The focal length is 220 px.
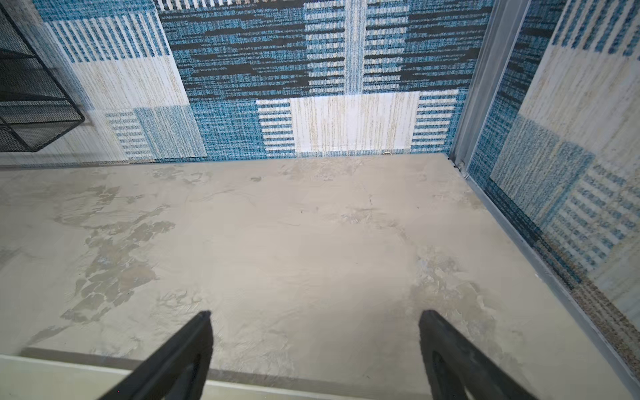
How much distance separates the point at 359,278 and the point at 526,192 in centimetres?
29.0

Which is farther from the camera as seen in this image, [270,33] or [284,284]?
[270,33]

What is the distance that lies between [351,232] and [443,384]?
23.5 centimetres

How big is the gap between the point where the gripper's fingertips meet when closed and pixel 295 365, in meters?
0.139

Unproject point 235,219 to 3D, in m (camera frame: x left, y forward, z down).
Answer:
(0.126, 0.351, 0.031)

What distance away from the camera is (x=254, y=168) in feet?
1.522

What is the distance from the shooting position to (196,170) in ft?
1.552

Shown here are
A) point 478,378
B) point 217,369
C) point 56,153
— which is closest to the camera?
point 478,378

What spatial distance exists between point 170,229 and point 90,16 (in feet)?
1.278

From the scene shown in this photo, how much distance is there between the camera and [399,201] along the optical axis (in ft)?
1.176

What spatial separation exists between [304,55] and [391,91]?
0.579 feet

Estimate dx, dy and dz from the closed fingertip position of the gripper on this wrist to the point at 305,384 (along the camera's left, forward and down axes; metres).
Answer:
(0.010, 0.094, 0.096)

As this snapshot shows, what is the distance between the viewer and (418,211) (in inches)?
13.31

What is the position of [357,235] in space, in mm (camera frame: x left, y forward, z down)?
(-56, 310, 48)

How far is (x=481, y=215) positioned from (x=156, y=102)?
2.078 feet

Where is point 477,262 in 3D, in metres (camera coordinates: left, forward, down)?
(-0.193, 0.268, 0.071)

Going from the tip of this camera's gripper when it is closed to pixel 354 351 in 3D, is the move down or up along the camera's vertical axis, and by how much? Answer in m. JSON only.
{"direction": "down", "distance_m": 0.080}

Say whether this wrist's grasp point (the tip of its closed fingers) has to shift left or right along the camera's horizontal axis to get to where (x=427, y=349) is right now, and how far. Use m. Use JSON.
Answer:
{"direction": "right", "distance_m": 0.044}

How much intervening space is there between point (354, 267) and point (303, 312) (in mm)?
78

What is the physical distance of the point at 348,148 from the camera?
0.506 meters

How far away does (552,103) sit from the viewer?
0.292 meters

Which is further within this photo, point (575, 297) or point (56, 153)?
point (56, 153)

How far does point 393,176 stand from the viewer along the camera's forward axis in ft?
1.353

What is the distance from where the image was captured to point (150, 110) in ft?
1.590

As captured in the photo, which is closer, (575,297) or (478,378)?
(478,378)

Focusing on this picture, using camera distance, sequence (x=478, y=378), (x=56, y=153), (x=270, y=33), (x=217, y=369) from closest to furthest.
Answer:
(x=478, y=378), (x=217, y=369), (x=270, y=33), (x=56, y=153)

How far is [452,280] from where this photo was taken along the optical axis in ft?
0.830
